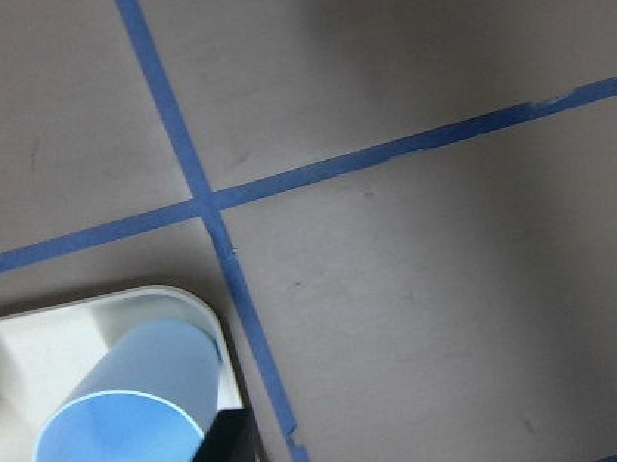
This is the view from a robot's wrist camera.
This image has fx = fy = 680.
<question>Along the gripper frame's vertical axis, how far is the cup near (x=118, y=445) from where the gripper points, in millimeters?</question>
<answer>102 mm down</answer>
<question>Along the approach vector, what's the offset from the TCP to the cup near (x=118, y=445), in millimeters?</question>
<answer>177 mm</answer>
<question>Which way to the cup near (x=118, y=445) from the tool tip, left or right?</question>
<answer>left</answer>
